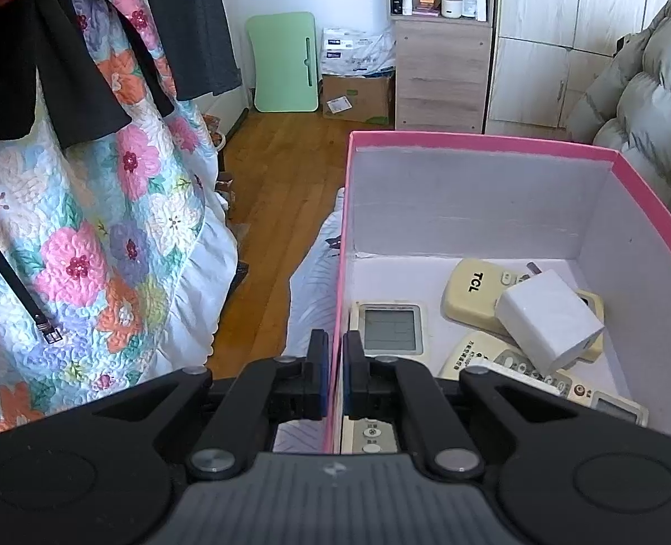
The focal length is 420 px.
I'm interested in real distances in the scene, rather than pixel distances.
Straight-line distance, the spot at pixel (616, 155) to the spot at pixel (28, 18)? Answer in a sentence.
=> The distance is about 63.8 cm.
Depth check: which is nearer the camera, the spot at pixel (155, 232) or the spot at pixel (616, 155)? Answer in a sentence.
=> The spot at pixel (616, 155) sits closer.
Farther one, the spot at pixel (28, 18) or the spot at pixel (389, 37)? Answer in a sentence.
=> The farther one is the spot at pixel (389, 37).
